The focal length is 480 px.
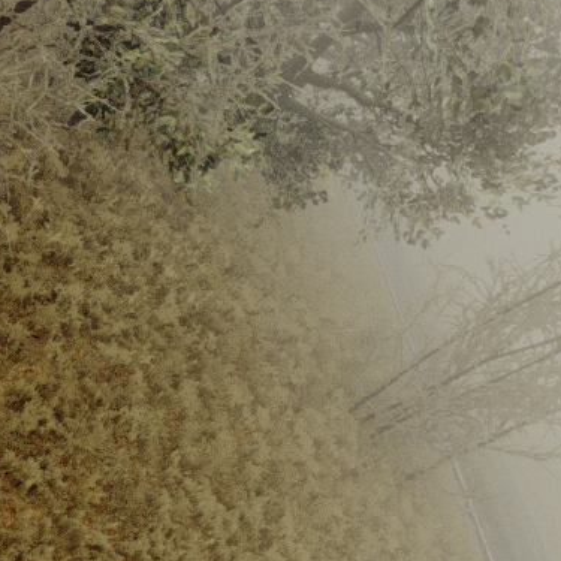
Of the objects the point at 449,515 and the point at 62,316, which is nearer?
the point at 62,316

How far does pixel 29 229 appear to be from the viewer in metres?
7.47

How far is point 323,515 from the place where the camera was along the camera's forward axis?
9.28 metres

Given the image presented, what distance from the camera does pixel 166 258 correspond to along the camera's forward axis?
9.90 metres

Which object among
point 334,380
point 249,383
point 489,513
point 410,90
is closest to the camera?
point 410,90

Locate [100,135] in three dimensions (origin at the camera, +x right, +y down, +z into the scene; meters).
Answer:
(-4.08, -3.27, 10.51)

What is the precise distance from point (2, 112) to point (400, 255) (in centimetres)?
2859

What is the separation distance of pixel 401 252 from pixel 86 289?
98.3 ft

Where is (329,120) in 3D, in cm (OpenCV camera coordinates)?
(113, -382, 1172)

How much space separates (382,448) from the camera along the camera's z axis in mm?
13339

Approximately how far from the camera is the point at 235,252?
40.7 feet

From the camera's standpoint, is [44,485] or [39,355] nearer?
[44,485]

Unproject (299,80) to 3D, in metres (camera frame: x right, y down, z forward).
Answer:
(0.39, -4.53, 11.03)

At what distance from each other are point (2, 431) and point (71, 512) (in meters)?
1.30

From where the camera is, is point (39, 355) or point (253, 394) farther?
point (253, 394)

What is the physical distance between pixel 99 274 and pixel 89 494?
3646mm

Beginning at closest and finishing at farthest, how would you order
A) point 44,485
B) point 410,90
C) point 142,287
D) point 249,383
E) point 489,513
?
point 44,485 < point 410,90 < point 142,287 < point 249,383 < point 489,513

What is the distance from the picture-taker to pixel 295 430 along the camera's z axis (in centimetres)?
987

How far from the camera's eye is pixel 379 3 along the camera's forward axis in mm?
10550

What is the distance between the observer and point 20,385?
5692 mm

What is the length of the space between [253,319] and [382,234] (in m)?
23.2

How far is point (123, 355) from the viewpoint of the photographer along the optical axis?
276 inches

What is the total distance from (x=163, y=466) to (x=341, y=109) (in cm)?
1050
